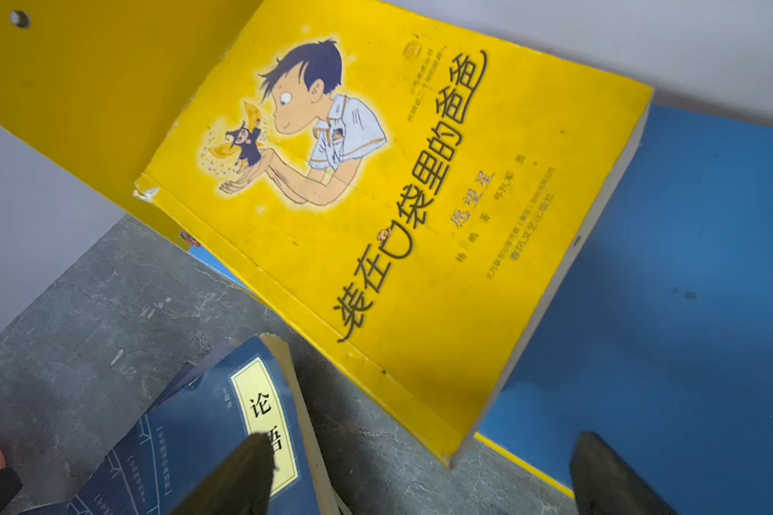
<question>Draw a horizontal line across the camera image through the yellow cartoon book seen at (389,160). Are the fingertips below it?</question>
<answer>Yes</answer>
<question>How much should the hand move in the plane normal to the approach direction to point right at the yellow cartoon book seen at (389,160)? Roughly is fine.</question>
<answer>Left: 1 centimeter, up: 4 centimeters</answer>
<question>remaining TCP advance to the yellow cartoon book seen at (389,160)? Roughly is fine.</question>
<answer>Roughly 10 centimeters</answer>
